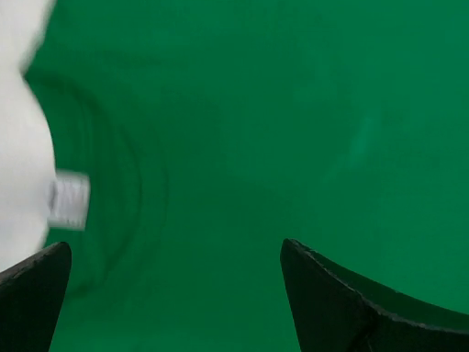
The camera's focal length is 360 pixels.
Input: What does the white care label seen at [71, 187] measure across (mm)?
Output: ~28 mm
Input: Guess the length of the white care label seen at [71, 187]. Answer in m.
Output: ~0.039 m
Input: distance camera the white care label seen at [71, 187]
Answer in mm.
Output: ~256 mm
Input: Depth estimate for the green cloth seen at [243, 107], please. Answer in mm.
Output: ~273 mm
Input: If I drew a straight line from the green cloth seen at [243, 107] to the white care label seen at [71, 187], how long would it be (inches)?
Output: ~5.6 in
